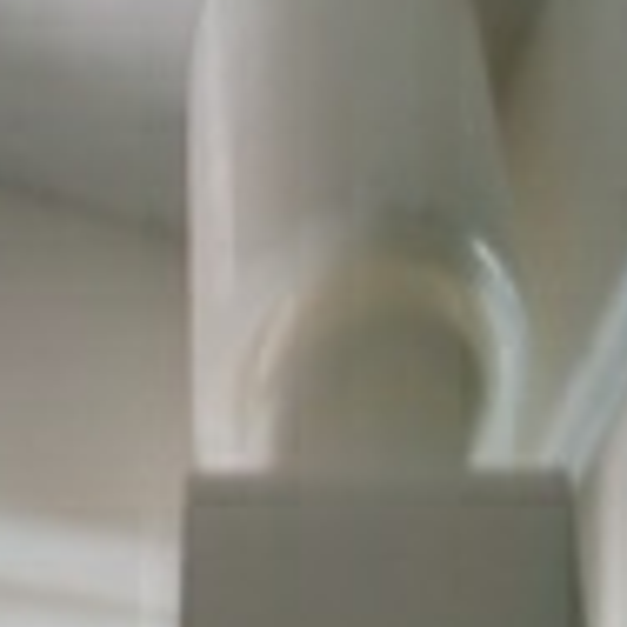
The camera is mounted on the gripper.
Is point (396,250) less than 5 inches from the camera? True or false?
true
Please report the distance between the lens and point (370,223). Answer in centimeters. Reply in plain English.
From the lens, point (370,223) is about 7.8 centimeters away.
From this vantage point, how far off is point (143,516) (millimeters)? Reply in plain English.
In this image, the depth of point (143,516) is roughly 109 millimeters.
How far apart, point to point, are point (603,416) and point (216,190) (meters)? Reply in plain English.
The straight-line distance between point (603,416) and point (216,190) is 0.044 meters.
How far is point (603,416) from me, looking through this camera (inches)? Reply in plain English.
The camera sees point (603,416) at a depth of 4.4 inches.
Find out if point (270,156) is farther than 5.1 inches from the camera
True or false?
false
